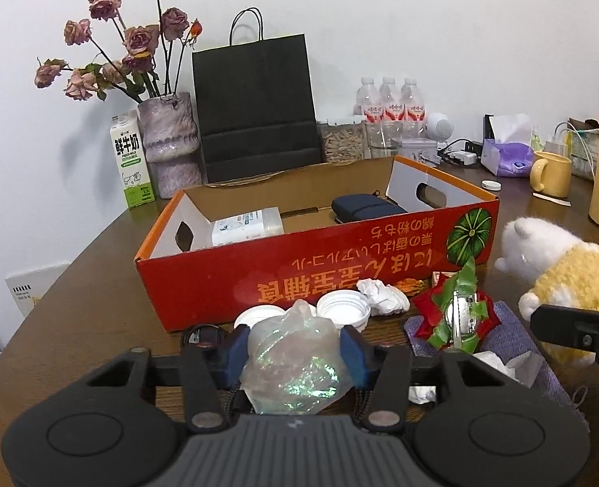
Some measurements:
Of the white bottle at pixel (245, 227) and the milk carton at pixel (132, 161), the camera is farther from the milk carton.
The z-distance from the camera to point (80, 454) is 3.6 cm.
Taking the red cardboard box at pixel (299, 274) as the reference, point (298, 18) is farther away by 37.0 cm.
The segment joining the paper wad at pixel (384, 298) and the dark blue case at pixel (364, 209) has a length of 16.6 cm.
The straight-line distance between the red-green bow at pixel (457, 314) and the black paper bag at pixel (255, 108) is 57.4 cm.
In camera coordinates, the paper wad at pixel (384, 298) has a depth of 21.1 cm.
